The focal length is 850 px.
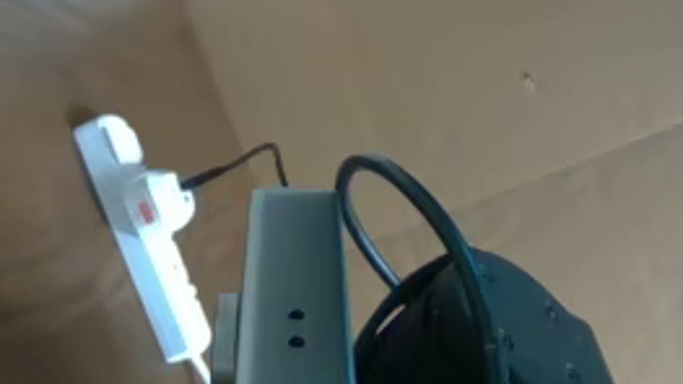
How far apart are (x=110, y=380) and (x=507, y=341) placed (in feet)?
1.35

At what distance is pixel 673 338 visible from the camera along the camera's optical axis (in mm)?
994

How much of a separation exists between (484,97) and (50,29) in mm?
525

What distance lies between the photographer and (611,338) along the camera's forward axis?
1008 millimetres

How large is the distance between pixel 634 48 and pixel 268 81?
0.44 m

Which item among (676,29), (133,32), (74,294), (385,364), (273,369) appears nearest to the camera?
(273,369)

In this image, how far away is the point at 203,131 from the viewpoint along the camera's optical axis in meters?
1.00

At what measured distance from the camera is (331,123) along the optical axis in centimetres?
107.1

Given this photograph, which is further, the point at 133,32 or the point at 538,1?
the point at 538,1

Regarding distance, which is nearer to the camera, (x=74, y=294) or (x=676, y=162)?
(x=74, y=294)

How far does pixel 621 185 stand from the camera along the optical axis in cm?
99.8

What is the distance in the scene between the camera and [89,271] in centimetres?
61.7

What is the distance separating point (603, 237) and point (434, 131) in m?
0.23

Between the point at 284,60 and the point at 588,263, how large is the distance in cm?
44.9

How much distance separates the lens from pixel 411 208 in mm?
1069

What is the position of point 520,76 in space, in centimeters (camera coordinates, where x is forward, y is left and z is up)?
(101.5, -21.0, 13.6)

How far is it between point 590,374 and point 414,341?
5.7 cm

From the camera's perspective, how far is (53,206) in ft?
1.97

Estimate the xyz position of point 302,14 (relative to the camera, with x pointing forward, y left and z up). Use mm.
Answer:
(1076, 51, 224)

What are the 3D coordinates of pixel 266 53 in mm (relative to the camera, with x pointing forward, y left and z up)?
(1088, 98, 177)

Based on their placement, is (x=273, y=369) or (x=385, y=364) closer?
(x=273, y=369)

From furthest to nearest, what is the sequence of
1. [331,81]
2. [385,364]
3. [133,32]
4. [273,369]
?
1. [331,81]
2. [133,32]
3. [385,364]
4. [273,369]

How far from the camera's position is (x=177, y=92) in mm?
959
